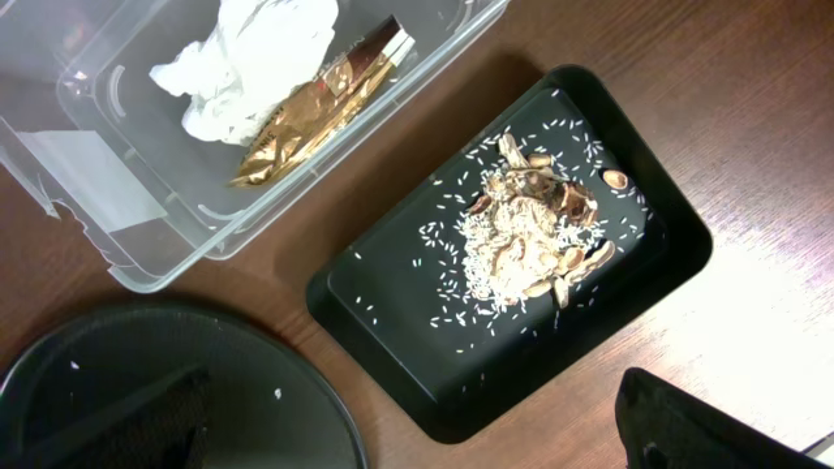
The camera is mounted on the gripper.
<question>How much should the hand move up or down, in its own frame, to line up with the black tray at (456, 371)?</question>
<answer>down: 20.2 centimeters</answer>
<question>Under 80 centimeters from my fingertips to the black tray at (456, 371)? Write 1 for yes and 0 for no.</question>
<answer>1</answer>
